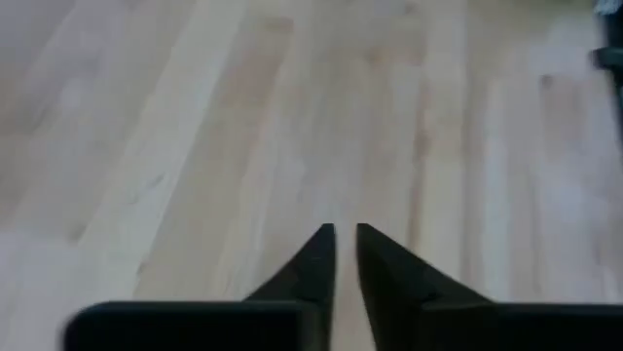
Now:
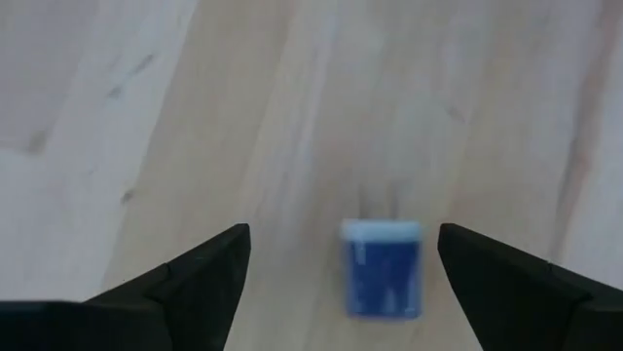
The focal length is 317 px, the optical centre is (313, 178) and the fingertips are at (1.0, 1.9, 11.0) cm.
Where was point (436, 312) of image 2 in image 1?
[343, 342]
